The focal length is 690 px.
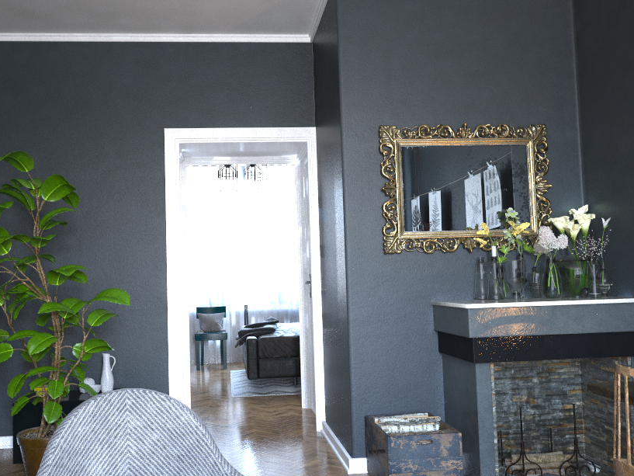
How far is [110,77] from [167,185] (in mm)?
919

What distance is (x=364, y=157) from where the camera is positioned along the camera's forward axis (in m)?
4.13

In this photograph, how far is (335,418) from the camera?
4.61 metres

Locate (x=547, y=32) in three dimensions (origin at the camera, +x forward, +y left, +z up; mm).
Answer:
(4341, -1437, 1284)

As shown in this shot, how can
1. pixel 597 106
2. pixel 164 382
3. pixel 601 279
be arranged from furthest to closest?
pixel 164 382 > pixel 597 106 > pixel 601 279

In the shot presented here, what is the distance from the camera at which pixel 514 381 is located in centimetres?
412

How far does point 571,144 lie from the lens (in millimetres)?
4315

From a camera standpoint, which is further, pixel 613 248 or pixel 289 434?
pixel 289 434

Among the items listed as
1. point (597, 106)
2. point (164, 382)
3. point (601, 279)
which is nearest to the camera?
point (601, 279)

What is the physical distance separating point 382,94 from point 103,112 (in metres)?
2.17

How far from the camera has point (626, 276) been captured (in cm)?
387

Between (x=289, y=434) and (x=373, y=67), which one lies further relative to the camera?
(x=289, y=434)

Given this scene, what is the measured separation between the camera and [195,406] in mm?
6257

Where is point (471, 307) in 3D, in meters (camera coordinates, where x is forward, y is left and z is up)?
(3.53, -0.78, -0.35)

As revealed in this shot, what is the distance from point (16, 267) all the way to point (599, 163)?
3.43m

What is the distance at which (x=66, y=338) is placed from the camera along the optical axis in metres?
4.92

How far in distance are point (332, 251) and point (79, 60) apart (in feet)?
7.86

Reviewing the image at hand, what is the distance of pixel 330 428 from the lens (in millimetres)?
4835

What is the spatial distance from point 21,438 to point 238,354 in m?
5.86

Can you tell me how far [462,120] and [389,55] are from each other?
0.60m

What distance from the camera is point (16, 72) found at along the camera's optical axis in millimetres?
4999

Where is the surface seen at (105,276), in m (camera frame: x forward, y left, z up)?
(4.99, 1.55, -0.28)

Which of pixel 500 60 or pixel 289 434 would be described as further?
pixel 289 434
